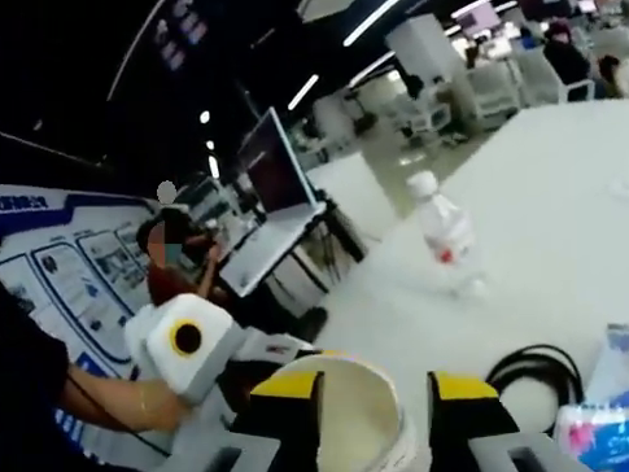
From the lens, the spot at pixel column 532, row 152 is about 0.49 meters away.
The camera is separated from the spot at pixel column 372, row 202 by 2.05 meters.
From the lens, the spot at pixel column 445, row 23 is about 3.88 meters away.
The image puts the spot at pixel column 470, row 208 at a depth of 0.49 meters.
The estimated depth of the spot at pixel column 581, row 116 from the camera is 0.44 meters.
